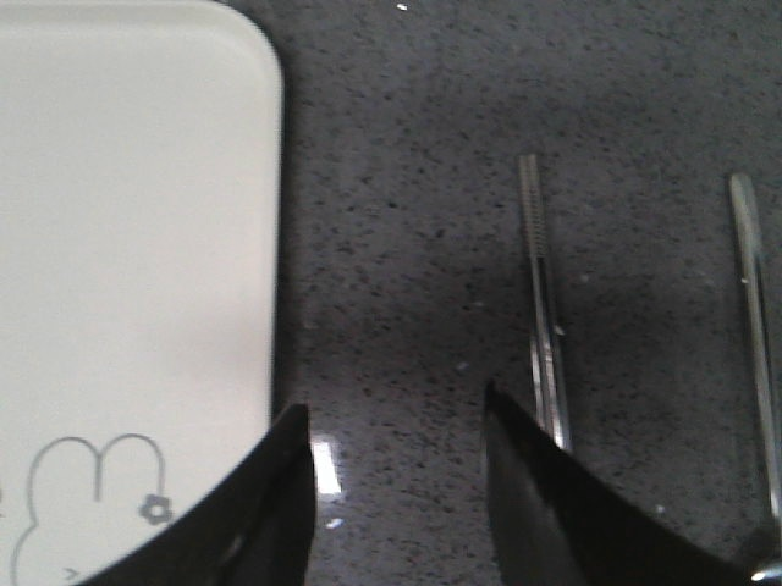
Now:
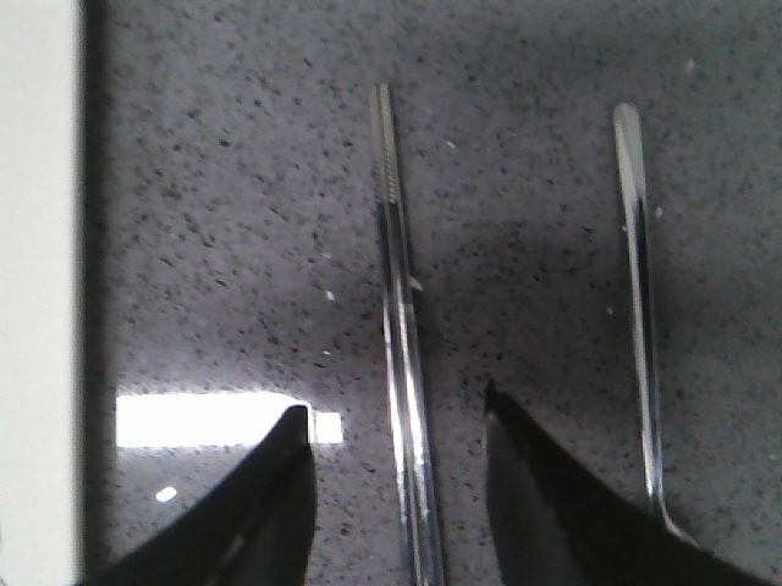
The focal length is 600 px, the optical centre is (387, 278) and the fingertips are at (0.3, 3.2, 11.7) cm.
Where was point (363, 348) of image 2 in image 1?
[512, 388]
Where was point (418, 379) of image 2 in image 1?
[565, 417]
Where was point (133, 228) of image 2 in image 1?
[311, 279]
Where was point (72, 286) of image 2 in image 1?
[263, 330]
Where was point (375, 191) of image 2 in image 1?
[523, 246]
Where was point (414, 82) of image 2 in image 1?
[556, 152]
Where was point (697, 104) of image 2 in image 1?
out of view
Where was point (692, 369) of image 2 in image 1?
out of view
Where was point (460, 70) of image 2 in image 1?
[595, 142]
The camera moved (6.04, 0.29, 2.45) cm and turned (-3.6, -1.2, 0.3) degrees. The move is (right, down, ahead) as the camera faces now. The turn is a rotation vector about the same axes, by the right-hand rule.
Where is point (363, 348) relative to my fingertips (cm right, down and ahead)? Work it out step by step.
In image 1: (512, 388)
Lens distortion: small
With the camera's turn undone = (512, 388) rotated by (3.6, 1.2, -0.3) degrees = (524, 349)
Shift in x = 524 - 363 = 161 px
Pixels from centre = 524 - 387 = 137 px
Depth = (focal length · move right - pixels from centre · move ahead) / shift = (600 · 6.04 - 137 · 2.45) / 161 = (3624 - 335.65) / 161 = 3288.35 / 161 = 20.4 cm
Right of the camera = (x - centre x) · depth / focal length = (363 - 387) · 20.4 / 600 = -0.8 cm
Down from the camera = (y - centre y) · depth / focal length = (348 - 278) · 20.4 / 600 = 2.4 cm
Offset = (right, down, depth) - fingertips = (-0.8, 2.4, 20.4) - (0.3, 3.2, 11.7) = (-1.1, -0.8, 8.7) cm
Between the fingers? no
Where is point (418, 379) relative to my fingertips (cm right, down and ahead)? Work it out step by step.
In image 1: (565, 417)
Lens distortion: small
With the camera's turn undone = (565, 417) rotated by (3.6, 1.2, -0.3) degrees = (577, 378)
Shift in x = 577 - 418 = 159 px
Pixels from centre = 577 - 387 = 190 px
Depth = (focal length · move right - pixels from centre · move ahead) / shift = (600 · 6.04 - 190 · 2.45) / 159 = (3624 - 465.5) / 159 = 3158.5 / 159 = 19.9 cm
Right of the camera = (x - centre x) · depth / focal length = (418 - 387) · 19.9 / 600 = 1.0 cm
Down from the camera = (y - centre y) · depth / focal length = (379 - 278) · 19.9 / 600 = 3.3 cm
Offset = (right, down, depth) - fingertips = (1.0, 3.3, 19.9) - (0.3, 3.2, 11.7) = (0.7, 0.1, 8.2) cm
Between the fingers? no
